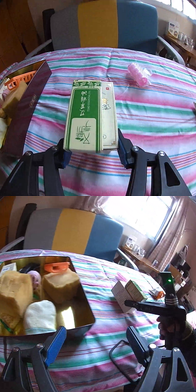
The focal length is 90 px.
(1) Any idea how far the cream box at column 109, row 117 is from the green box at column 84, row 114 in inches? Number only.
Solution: 1.2
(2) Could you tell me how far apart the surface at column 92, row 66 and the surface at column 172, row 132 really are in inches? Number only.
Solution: 10.3
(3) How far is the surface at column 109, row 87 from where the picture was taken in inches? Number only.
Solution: 5.0
